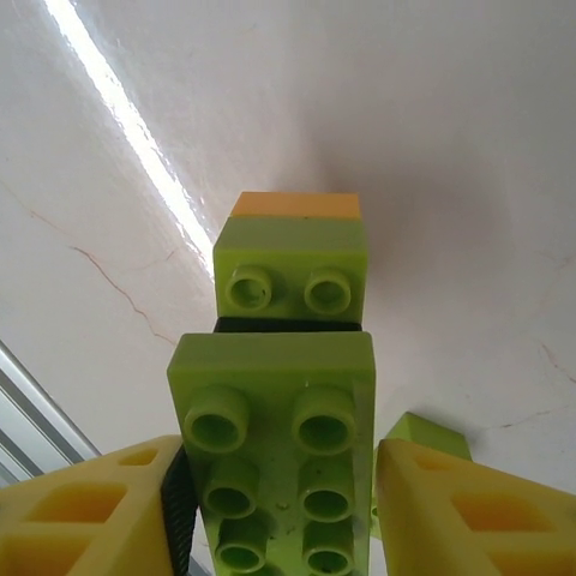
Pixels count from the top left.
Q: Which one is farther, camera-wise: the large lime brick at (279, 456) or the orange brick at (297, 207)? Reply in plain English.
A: Between the large lime brick at (279, 456) and the orange brick at (297, 207), the one lying at greater depth is the orange brick.
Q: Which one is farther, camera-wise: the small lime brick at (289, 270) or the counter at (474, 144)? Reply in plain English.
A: Between the small lime brick at (289, 270) and the counter at (474, 144), the one lying at greater depth is the counter.
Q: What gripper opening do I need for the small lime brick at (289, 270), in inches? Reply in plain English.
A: The small lime brick at (289, 270) is roughly 1.2 in across.
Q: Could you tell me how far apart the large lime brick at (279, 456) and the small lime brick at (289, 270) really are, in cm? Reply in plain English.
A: In the real scene, the large lime brick at (279, 456) and the small lime brick at (289, 270) are separated by 3.6 cm, point to point.
